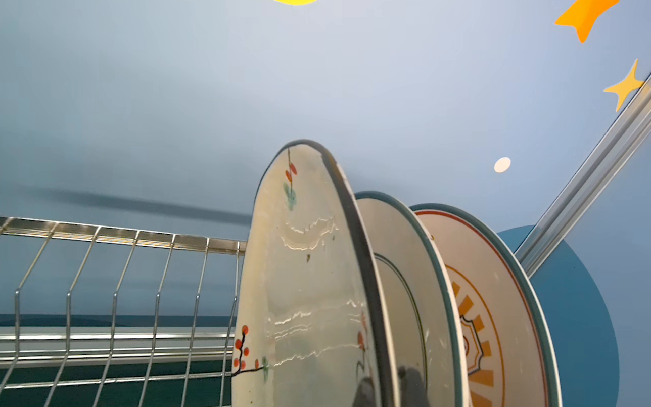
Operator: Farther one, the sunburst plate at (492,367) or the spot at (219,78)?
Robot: the spot at (219,78)
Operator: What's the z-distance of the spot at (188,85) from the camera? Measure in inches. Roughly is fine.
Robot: 14 in
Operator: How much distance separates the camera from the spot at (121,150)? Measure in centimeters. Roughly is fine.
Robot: 37 cm
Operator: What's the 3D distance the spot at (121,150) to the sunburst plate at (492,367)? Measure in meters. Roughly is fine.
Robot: 0.38 m
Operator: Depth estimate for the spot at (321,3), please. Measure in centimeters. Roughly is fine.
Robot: 32 cm
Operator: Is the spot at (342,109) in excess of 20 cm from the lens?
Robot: yes
